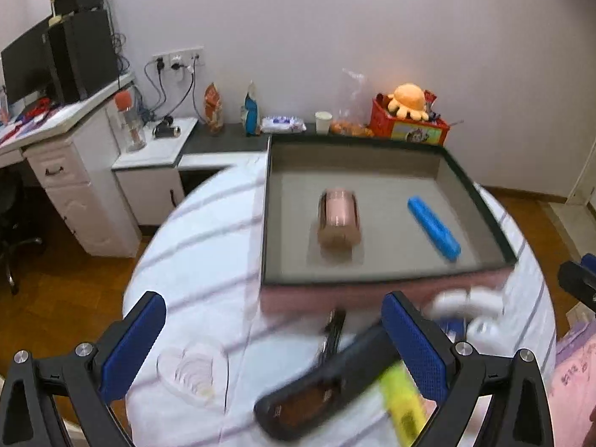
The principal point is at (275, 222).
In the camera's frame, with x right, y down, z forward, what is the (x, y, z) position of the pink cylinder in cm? [6.7, 0.1, 25.0]
